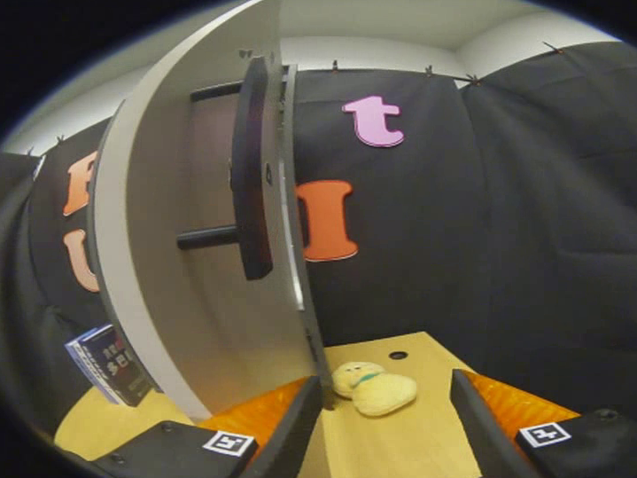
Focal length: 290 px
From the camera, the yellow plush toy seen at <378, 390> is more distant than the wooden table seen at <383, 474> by 177 millimetres.
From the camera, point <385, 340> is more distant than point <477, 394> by 747 millimetres.
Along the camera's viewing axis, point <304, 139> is 901 millimetres out.
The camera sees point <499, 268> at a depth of 928 millimetres.
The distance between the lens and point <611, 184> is 512 millimetres.
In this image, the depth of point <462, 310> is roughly 927 millimetres.
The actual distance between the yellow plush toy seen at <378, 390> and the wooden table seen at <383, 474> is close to 198 millimetres.
